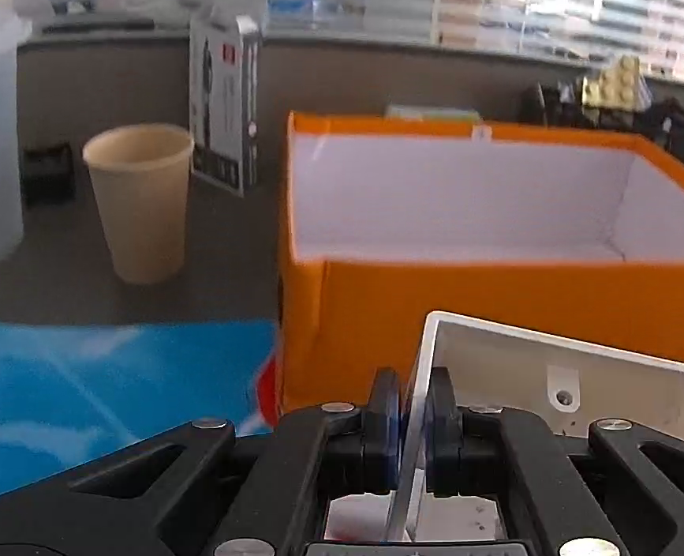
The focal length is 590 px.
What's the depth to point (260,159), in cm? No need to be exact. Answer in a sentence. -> Relative to the camera, point (260,159) sits at a depth of 54 cm.
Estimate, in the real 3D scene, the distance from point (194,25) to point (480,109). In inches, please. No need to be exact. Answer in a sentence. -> The real-world distance between point (194,25) and point (480,109) is approximately 11 in.
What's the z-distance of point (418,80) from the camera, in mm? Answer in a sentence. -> The camera is separated from point (418,80) by 531 mm.
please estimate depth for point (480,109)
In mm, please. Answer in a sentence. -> In camera coordinates, point (480,109) has a depth of 549 mm.
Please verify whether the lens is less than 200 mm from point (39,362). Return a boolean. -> false
